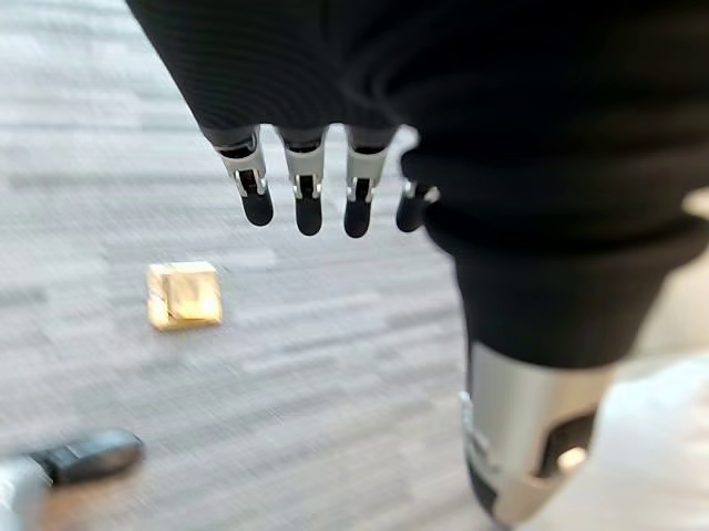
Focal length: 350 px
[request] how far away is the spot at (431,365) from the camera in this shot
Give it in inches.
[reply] 30.3 in
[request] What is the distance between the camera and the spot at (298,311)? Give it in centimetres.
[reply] 68.7 cm
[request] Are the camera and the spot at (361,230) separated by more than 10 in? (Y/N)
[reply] N
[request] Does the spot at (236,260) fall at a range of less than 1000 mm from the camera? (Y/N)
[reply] Y
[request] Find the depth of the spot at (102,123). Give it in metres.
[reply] 0.636 m
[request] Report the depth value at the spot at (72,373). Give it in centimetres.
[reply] 53.3 cm
